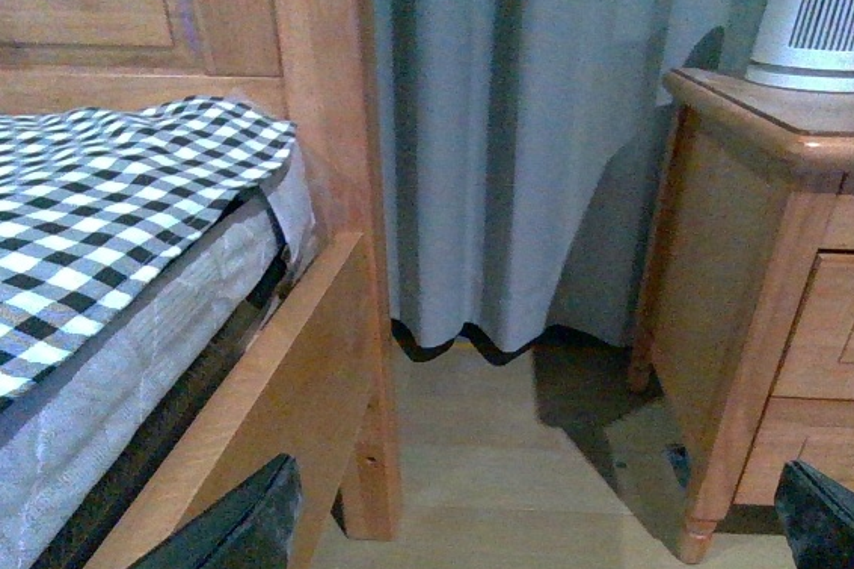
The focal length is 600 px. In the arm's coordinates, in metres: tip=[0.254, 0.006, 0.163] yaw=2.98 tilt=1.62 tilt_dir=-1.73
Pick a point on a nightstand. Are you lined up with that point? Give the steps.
Nightstand: at (786, 213)
Going straight down, the gripper lands: below the image
Gap right in the image ~ 0.223 m
Gap up in the image ~ 0.369 m
Image right, in the arm's axes = (cos(yaw), sin(yaw)) = (cos(2.98), sin(2.98)) = (-0.987, 0.161)
Image up, in the arm's axes = (-sin(yaw), cos(yaw)) = (-0.161, -0.987)
Move = gap right * image right + gap up * image up = 0.223 * (-0.987, 0.161) + 0.369 * (-0.161, -0.987) = (-0.280, -0.328) m
Target = tip + move = (0.254, 0.006) + (-0.280, -0.328) = (-0.026, -0.322) m
Length of the move = sqrt((-0.280)**2 + (-0.328)**2) = 0.431 m
Lined up (within 0.02 m)? 0.431 >= 0.02, so no
